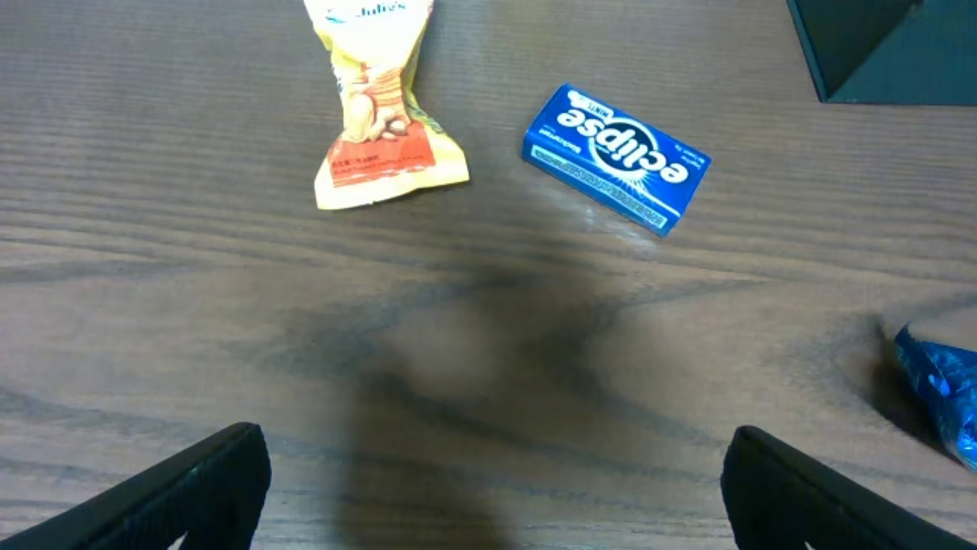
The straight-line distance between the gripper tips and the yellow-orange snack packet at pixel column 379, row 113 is 161 mm.
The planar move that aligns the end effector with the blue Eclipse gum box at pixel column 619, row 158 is 55 mm right and 24 mm up.
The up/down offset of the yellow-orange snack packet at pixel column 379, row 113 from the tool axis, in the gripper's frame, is 41 mm up.
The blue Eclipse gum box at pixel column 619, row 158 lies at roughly 214 mm from the camera.
